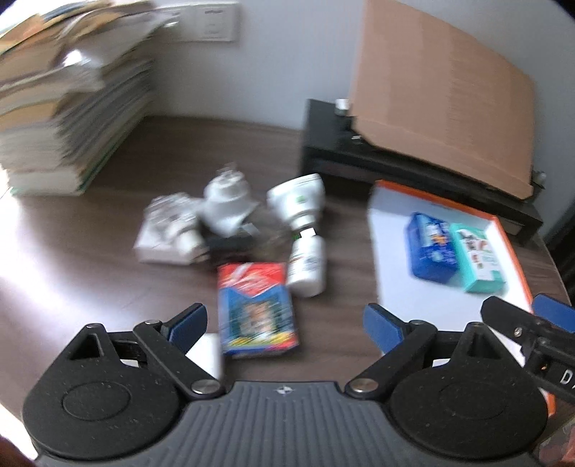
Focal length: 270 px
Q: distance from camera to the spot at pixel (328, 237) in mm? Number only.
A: 324
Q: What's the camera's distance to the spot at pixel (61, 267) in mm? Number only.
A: 230
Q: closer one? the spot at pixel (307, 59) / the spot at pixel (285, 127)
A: spot at pixel (307, 59)
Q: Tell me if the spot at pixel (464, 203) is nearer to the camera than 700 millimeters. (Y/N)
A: Y
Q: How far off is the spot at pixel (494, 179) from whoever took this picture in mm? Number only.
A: 335
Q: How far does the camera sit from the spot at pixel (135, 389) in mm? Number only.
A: 53
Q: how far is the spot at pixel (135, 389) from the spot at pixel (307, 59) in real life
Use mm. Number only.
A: 518
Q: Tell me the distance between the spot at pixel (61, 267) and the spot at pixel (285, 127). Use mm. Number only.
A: 461
